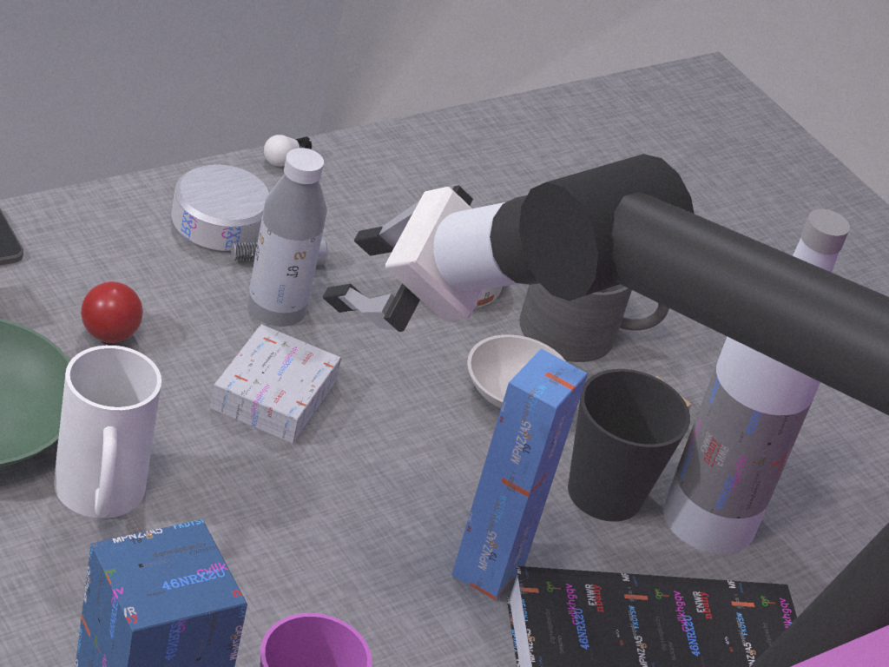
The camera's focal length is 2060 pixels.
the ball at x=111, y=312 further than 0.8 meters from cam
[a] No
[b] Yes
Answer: b
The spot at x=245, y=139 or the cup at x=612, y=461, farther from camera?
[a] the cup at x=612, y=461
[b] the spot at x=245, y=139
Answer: b
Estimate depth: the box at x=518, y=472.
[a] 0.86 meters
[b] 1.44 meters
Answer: b
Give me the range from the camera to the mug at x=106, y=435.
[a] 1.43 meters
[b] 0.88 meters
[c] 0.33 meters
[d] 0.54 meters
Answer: a
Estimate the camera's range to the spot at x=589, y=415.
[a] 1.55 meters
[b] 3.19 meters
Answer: a
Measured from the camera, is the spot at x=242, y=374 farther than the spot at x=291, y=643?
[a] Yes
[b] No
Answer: a
